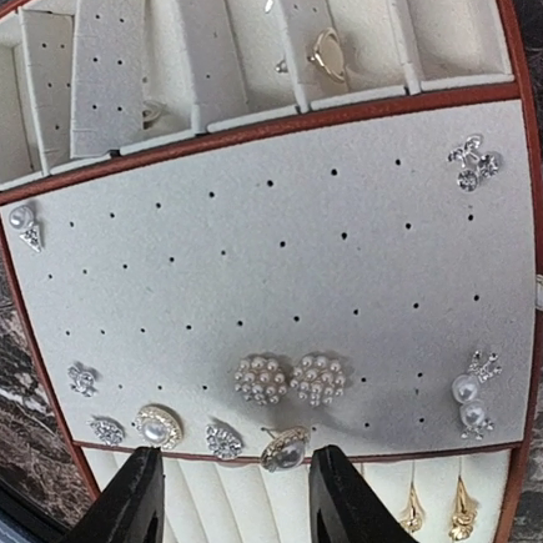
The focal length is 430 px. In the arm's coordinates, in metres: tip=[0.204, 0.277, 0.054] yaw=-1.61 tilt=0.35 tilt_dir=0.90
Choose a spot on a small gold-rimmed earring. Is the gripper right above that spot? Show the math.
Small gold-rimmed earring: pixel (326, 55)
Spot straight below the gripper: (257, 420)
Error right in the image ~ 0.014 m
Error up in the image ~ 0.094 m
Image right, in the arm's axes = (cos(yaw), sin(yaw)) = (cos(-1.61), sin(-1.61)) = (-0.039, -0.999)
Image up, in the arm's axes = (-sin(yaw), cos(yaw)) = (0.999, -0.039)
Move = error right * image right + error up * image up = 0.014 * (-0.039, -0.999) + 0.094 * (0.999, -0.039) = (0.093, -0.018) m
New position = tip + move = (0.204, 0.277) + (0.093, -0.018) = (0.297, 0.259) m
Distance to move = sqrt(0.093**2 + (-0.018)**2) = 0.095 m
Lined up (within 0.02 m)? 0.095 >= 0.02, so no
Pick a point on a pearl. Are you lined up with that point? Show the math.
Pearl: pixel (467, 385)
Spot straight below the gripper: (257, 420)
Error right in the image ~ 0.052 m
Error up in the image ~ 0.020 m
Image right, in the arm's axes = (cos(yaw), sin(yaw)) = (cos(-1.61), sin(-1.61)) = (-0.039, -0.999)
Image up, in the arm's axes = (-sin(yaw), cos(yaw)) = (0.999, -0.039)
Move = error right * image right + error up * image up = 0.052 * (-0.039, -0.999) + 0.020 * (0.999, -0.039) = (0.018, -0.053) m
New position = tip + move = (0.204, 0.277) + (0.018, -0.053) = (0.222, 0.224) m
Distance to move = sqrt(0.018**2 + (-0.053)**2) = 0.056 m
Lined up (within 0.02 m)? 0.056 >= 0.02, so no
